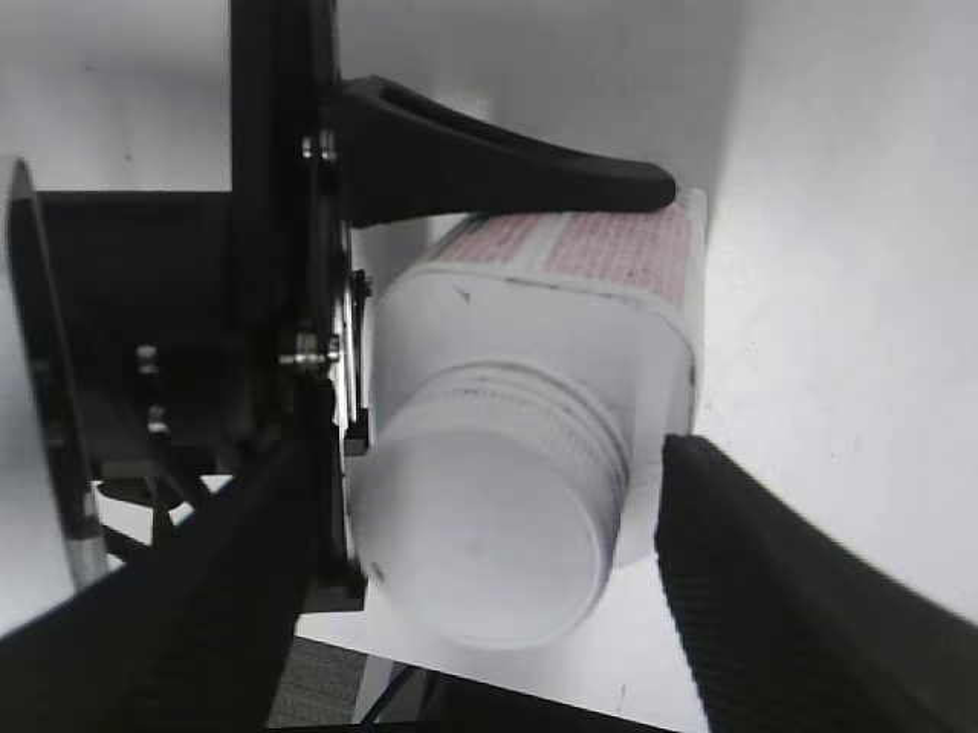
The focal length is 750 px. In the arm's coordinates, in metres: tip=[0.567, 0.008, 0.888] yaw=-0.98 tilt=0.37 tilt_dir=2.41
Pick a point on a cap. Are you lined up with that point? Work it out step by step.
Cap: at (495, 529)
Where the gripper would land: (485, 496)
Gap right in the picture ≈ 0.008 m
Gap up in the picture ≈ 0.009 m (measured parallel to the ground, though from here the point appears below the landing spot)
Picture right, in the arm's axes = (cos(yaw), sin(yaw)) = (cos(-0.98), sin(-0.98)) = (0.557, -0.830)
Picture up, in the arm's axes = (-sin(yaw), cos(yaw)) = (0.830, 0.557)
Move = gap right × picture right + gap up × picture up = 0.008 × (0.557, -0.830) + 0.009 × (0.830, 0.557) = (0.012, -0.002) m
New position = tip + move = (0.567, 0.008) + (0.012, -0.002) = (0.579, 0.006) m
Distance to move = √(0.012² + (-0.002)²) = 0.012 m
Lined up (within 0.02 m)? 0.012 < 0.02, so yes
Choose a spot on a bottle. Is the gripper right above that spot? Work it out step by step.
Bottle: at (612, 290)
Where the gripper would land: (485, 496)
Gap right in the picture ≈ 0.015 m
Gap up in the picture ≈ 0.031 m
Picture right, in the arm's axes = (cos(yaw), sin(yaw)) = (cos(-0.98), sin(-0.98)) = (0.557, -0.830)
Picture up, in the arm's axes = (-sin(yaw), cos(yaw)) = (0.830, 0.557)
Move = gap right × picture right + gap up × picture up = 0.015 × (0.557, -0.830) + 0.031 × (0.830, 0.557) = (0.034, 0.005) m
New position = tip + move = (0.567, 0.008) + (0.034, 0.005) = (0.601, 0.013) m
Distance to move = √(0.034² + 0.005²) = 0.034 m
Lined up (within 0.02 m)? 0.034 ≥ 0.02, so no
